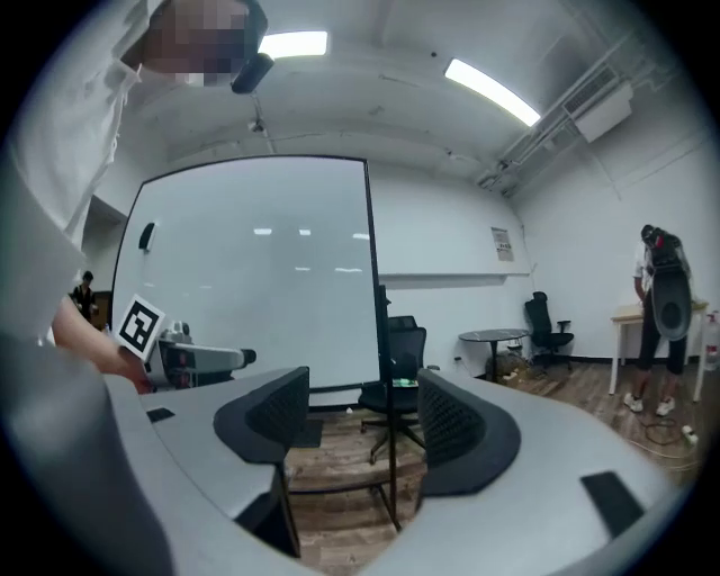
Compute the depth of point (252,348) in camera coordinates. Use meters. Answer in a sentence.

Point (252,348) appears at a camera distance of 0.454 meters.

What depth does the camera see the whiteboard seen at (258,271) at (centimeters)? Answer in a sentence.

In this image, the depth of the whiteboard seen at (258,271) is roughly 49.8 centimeters.

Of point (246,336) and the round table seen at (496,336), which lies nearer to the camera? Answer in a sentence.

Of point (246,336) and the round table seen at (496,336), the one in front from the camera's view is point (246,336).

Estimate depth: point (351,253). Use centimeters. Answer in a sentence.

The depth of point (351,253) is 56.9 centimeters.

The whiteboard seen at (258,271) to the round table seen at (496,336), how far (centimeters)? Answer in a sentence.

From the whiteboard seen at (258,271) to the round table seen at (496,336) it is 203.6 centimeters.

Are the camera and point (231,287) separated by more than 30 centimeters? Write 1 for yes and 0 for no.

1

